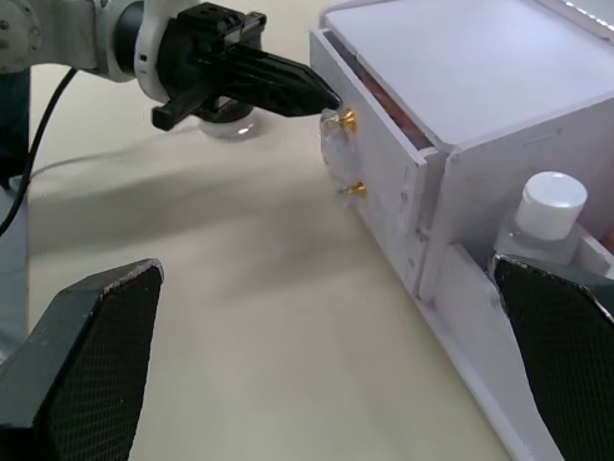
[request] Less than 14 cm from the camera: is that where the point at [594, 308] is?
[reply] Yes
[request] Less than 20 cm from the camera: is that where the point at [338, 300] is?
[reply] No
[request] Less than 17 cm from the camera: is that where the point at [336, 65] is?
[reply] No
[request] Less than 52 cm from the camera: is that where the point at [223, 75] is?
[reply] Yes
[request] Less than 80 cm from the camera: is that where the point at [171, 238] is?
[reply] Yes
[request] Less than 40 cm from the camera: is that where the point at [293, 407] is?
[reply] Yes
